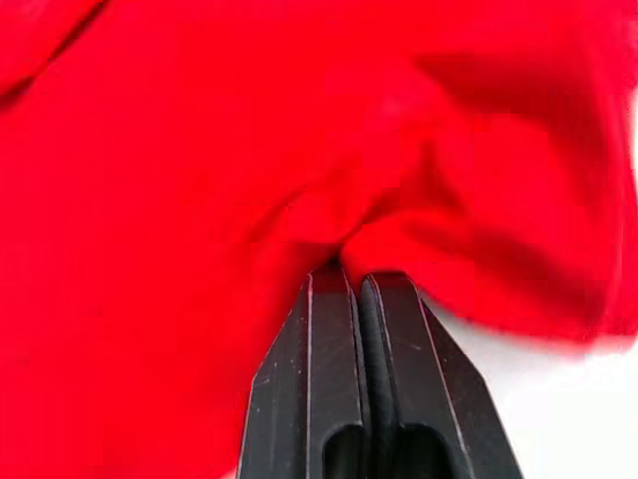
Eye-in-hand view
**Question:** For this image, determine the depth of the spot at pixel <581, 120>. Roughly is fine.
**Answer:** About 3 in

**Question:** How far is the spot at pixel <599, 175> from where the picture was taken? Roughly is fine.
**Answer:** About 3 in

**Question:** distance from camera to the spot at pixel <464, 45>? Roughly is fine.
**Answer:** About 3 in

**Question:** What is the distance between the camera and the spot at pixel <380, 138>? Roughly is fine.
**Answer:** About 4 in

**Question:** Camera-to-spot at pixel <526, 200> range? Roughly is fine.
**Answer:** About 3 in

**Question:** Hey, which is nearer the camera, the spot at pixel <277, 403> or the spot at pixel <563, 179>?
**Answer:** The spot at pixel <277, 403>

